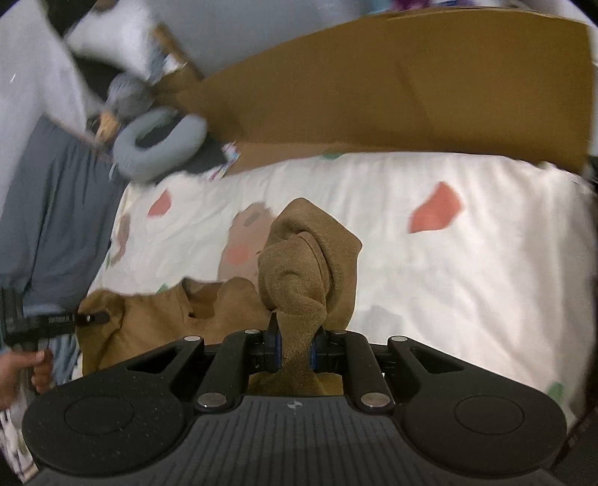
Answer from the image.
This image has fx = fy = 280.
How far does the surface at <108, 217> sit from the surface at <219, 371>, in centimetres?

80.0 cm

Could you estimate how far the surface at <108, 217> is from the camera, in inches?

26.1 in

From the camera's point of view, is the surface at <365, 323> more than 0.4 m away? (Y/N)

N

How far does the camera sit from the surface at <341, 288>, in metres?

0.141 m

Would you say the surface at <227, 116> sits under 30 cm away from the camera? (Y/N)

N

